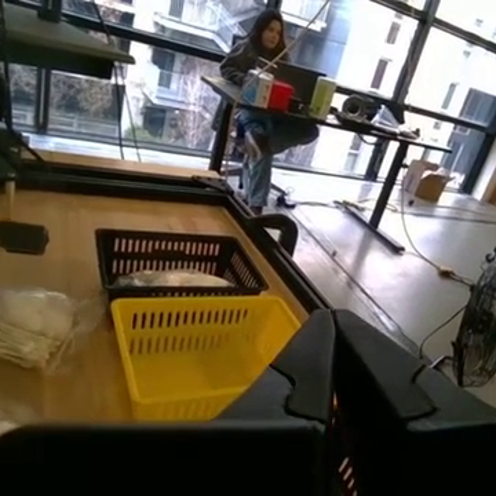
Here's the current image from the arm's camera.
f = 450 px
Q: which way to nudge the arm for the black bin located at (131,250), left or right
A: left
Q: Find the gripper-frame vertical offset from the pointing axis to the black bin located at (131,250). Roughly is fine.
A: down 11 centimeters
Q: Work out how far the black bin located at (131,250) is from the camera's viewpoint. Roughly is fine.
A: ~48 centimeters
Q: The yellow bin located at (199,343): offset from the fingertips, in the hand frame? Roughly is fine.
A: left 10 centimeters / down 17 centimeters / forward 25 centimeters
